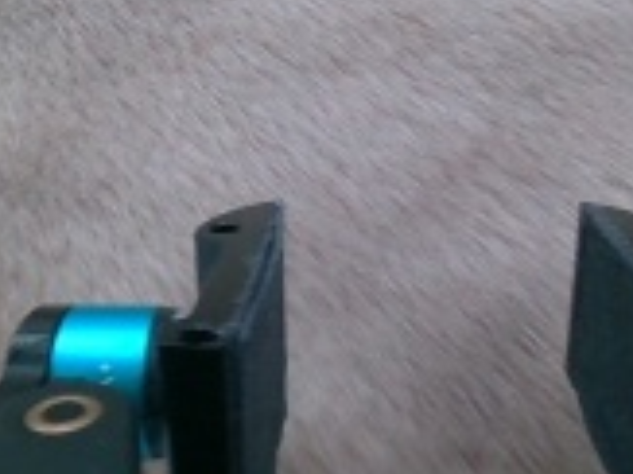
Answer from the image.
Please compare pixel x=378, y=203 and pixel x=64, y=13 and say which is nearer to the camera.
pixel x=378, y=203
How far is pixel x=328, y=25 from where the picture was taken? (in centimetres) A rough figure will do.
18 cm
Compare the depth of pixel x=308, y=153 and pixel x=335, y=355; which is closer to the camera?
pixel x=335, y=355
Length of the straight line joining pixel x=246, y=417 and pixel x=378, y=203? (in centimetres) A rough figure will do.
8 cm
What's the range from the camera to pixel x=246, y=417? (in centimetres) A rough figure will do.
8 cm
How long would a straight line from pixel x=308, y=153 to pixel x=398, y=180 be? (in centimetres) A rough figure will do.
2 cm
